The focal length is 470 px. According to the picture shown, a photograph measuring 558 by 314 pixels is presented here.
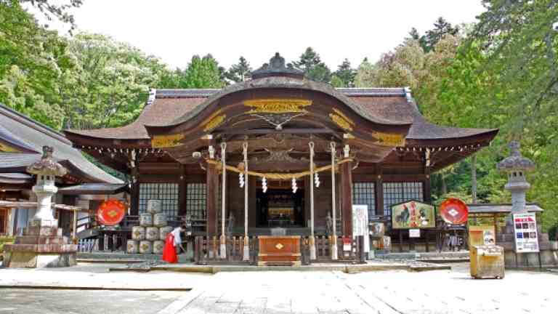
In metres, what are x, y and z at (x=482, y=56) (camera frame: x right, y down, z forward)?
(10.18, -5.05, 23.75)

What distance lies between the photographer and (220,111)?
10914 millimetres

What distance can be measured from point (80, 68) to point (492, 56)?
79.7ft

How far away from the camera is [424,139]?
1483 centimetres

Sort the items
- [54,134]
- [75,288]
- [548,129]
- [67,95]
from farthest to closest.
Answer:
[67,95]
[54,134]
[548,129]
[75,288]

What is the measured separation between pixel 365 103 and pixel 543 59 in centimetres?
806

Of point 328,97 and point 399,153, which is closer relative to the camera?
point 328,97

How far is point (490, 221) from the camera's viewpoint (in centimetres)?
1742

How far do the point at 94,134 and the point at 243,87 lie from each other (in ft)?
23.0

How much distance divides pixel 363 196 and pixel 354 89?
17.4 feet

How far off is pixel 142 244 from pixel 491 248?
9946 mm

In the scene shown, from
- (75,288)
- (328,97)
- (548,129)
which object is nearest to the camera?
(75,288)

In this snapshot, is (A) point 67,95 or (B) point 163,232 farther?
(A) point 67,95

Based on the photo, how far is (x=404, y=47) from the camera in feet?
111

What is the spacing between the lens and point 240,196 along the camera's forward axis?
15.9m

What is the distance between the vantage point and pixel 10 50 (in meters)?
9.64

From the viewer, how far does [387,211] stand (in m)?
16.1

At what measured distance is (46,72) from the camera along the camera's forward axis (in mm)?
10008

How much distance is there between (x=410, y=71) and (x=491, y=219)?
16.1 meters

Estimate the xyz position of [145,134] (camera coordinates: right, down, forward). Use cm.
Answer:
(-433, -72, 1537)

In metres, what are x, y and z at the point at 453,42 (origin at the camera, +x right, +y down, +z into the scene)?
(11.63, -7.65, 31.66)

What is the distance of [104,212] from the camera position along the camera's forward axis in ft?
46.4

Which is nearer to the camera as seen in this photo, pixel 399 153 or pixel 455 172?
pixel 399 153
